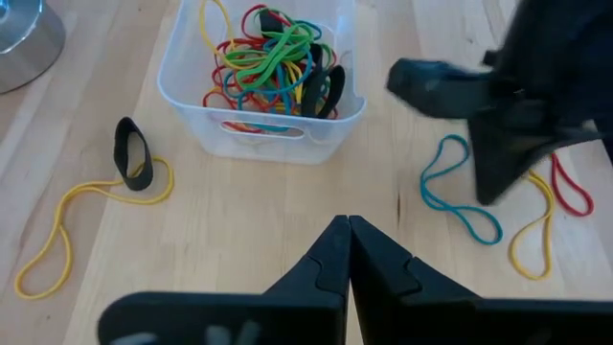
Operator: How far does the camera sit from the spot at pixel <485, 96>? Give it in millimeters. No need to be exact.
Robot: 162
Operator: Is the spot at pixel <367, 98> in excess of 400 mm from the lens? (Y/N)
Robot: N
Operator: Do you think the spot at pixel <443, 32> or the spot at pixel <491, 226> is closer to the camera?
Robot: spot at pixel <491, 226>
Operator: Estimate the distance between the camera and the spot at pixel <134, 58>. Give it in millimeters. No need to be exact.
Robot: 302
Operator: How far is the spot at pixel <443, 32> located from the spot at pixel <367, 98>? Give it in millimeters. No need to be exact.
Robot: 148
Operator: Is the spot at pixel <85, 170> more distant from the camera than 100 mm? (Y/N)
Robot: Y
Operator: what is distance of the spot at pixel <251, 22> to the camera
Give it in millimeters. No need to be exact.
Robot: 336
